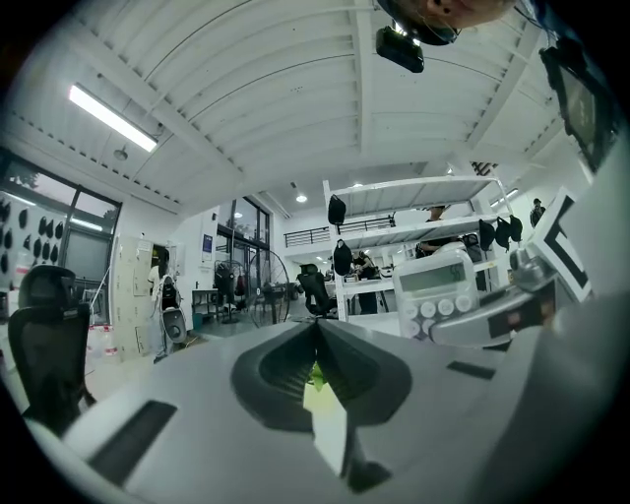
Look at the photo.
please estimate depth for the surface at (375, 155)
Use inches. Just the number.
72

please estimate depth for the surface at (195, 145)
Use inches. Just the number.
49

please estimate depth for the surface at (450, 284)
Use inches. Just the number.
5

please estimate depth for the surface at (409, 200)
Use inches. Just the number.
57

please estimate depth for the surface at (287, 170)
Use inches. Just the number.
81

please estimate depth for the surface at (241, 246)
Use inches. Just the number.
200

